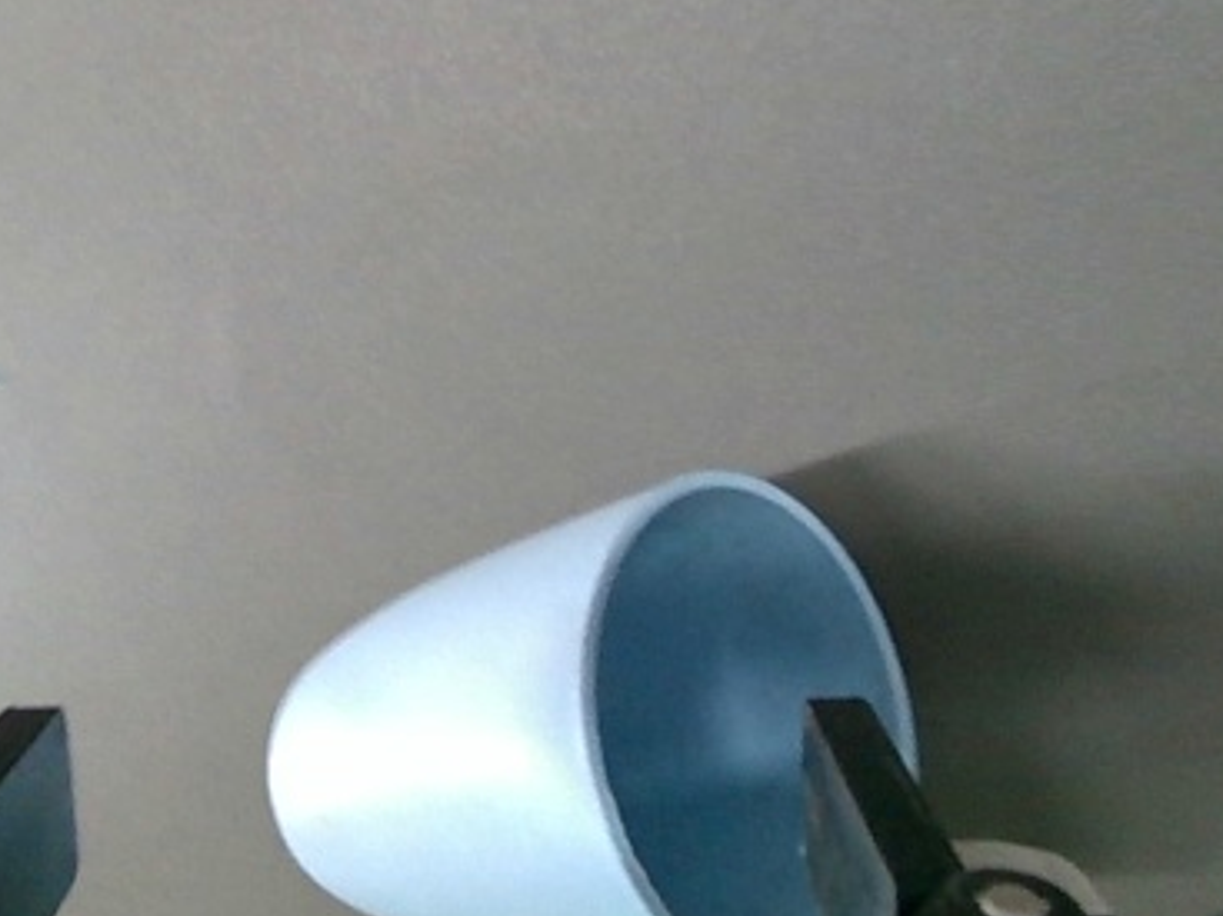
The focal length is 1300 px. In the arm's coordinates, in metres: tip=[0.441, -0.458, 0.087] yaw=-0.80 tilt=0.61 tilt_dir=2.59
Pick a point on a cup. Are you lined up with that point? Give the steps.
Cup: at (538, 767)
Going straight down, the gripper lands at: (536, 712)
Gap right in the image ≈ 0.002 m
Gap up in the image ≈ -0.007 m
Image right, in the arm's axes = (cos(yaw), sin(yaw)) = (cos(-0.80), sin(-0.80)) = (0.697, -0.717)
Image up, in the arm's axes = (-sin(yaw), cos(yaw)) = (0.717, 0.697)
Move = gap right × image right + gap up × image up = 0.002 × (0.697, -0.717) + (-0.007) × (0.717, 0.697) = (-0.004, -0.006) m
New position = tip + move = (0.441, -0.458) + (-0.004, -0.006) = (0.437, -0.464) m
Length of the move = √((-0.004)² + (-0.006)²) = 0.007 m
Lined up (within 0.02 m)? 0.007 < 0.02, so yes
